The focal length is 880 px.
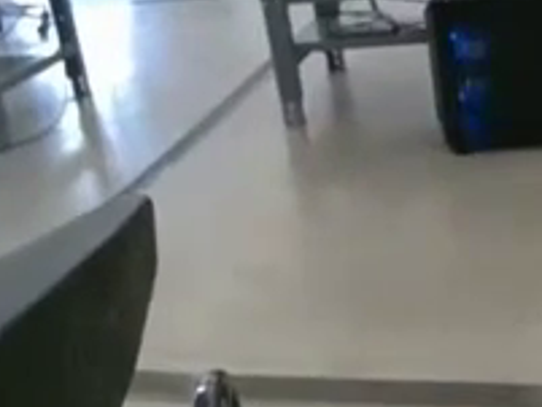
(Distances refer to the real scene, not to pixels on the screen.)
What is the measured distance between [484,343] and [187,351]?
680 mm

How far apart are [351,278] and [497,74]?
2.855 ft

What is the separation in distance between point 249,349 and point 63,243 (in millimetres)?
2014

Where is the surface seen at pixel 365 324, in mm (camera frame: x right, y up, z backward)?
(226, -277, -2082)

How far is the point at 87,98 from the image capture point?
152.97 inches

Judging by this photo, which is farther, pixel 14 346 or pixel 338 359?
pixel 338 359

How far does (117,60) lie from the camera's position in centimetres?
432.0

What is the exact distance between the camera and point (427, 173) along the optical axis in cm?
271.0

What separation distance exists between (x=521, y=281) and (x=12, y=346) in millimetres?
2127

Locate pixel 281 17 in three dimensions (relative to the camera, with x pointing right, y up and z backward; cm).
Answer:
(4.3, 67.1, -313.0)

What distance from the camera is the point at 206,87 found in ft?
12.316

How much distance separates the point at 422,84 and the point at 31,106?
5.563 ft

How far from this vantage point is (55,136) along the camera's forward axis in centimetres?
354.6

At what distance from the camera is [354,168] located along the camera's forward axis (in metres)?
2.840

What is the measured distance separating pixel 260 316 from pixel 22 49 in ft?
7.803

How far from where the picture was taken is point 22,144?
138.21 inches

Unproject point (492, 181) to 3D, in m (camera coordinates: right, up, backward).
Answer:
(0.661, 0.065, -2.576)

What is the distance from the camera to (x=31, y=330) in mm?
80

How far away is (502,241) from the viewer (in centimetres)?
227.8
